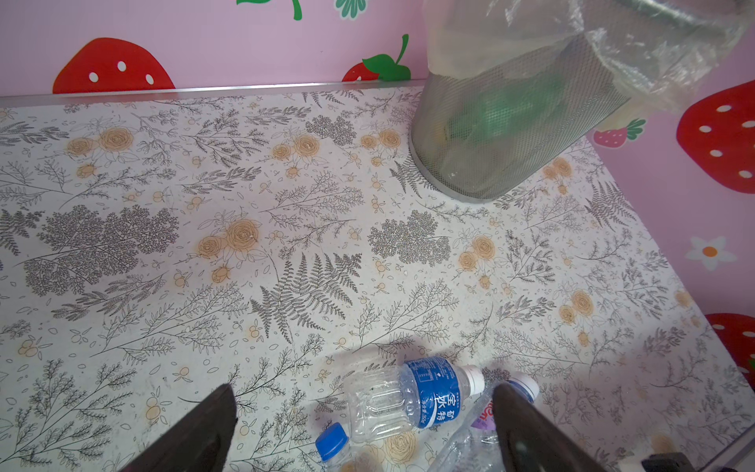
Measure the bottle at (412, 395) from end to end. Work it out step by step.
Real size ≈ 15.4 cm
Edge pixels: (349, 411), (483, 378)
Apparent size = √((483 - 349)² + (411 - 378)²) = 138 px
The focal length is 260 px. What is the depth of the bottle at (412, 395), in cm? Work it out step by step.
Distance from the camera = focal length × real size / apparent size = 260 × 15.4 / 138 = 29.0 cm
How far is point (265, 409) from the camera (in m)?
0.292
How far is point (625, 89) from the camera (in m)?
0.230
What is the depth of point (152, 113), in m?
0.394
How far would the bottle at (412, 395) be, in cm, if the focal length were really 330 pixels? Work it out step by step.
Distance from the camera = focal length × real size / apparent size = 330 × 15.4 / 138 = 36.8 cm
